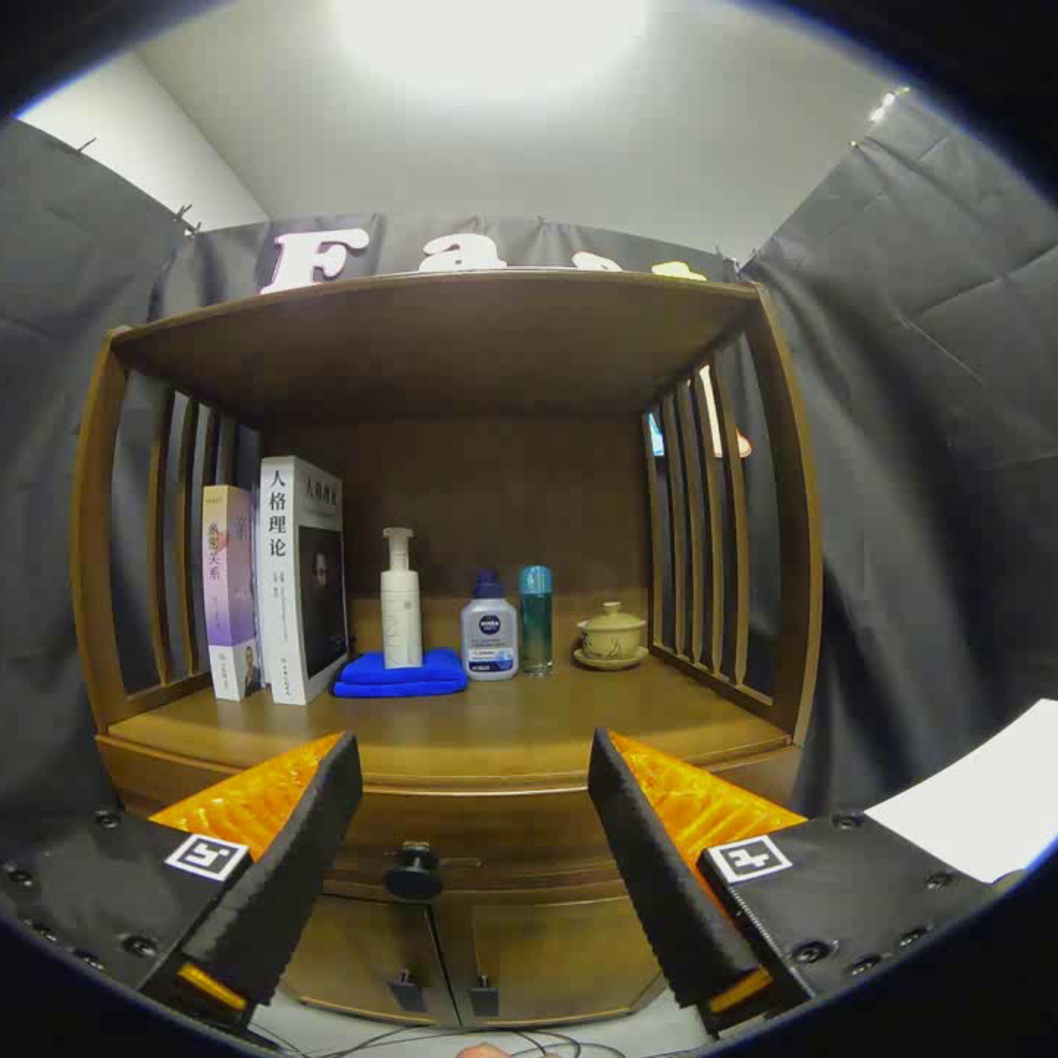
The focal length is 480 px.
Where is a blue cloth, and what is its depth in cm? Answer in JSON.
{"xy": [368, 681], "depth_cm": 45.1}
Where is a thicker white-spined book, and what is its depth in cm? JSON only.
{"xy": [303, 526], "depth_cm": 44.6}
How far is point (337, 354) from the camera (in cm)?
40.5
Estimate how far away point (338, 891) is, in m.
0.253
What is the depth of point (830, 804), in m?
0.703
